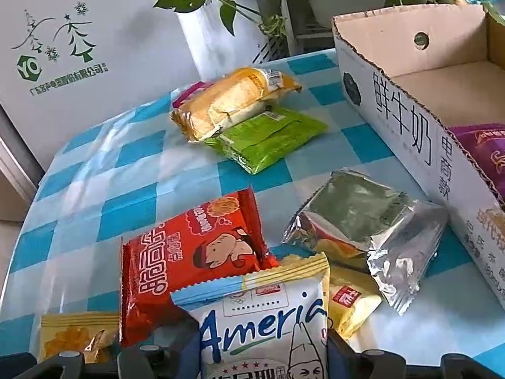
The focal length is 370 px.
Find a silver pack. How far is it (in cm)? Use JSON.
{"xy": [364, 223], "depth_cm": 20.4}
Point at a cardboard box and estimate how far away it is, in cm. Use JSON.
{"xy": [423, 144], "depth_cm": 21.4}
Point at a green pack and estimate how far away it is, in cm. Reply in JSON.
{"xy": [269, 139], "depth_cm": 30.4}
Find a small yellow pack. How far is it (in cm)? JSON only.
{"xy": [351, 298], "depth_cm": 18.9}
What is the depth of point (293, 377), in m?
0.123
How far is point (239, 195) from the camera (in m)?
0.245
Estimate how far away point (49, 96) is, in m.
0.573
